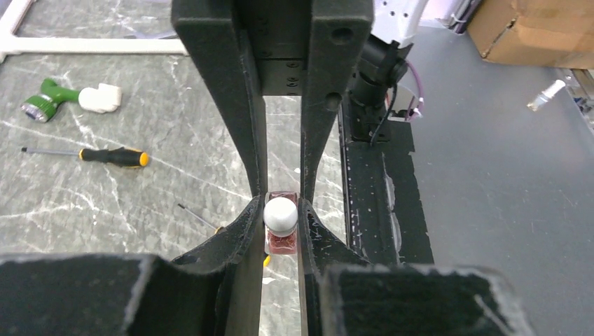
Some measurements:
**Question:** Between the surface at (548,117) and the surface at (187,132), what's closest to the camera?
**Answer:** The surface at (187,132)

**Question:** Where along the depth axis is the surface at (361,146), counting from the camera? Use cm.
**Answer:** 52.6 cm

**Question:** which one is more distant the surface at (521,148) or the surface at (447,206)
**Answer:** The surface at (521,148)

**Question:** Tell me how far it is between the surface at (548,117) and the surface at (521,148). Use cm.
**Answer:** 12.1 cm

